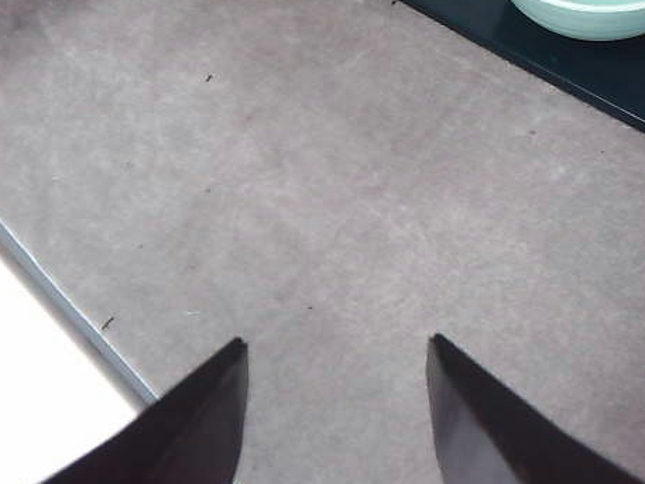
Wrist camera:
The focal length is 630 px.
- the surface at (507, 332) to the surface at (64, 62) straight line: 13.3 inches
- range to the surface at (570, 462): 3.1 inches
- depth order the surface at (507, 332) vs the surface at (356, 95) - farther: the surface at (356, 95)
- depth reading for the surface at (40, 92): 17.0 inches
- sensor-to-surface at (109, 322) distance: 14.1 inches
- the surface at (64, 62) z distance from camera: 17.1 inches
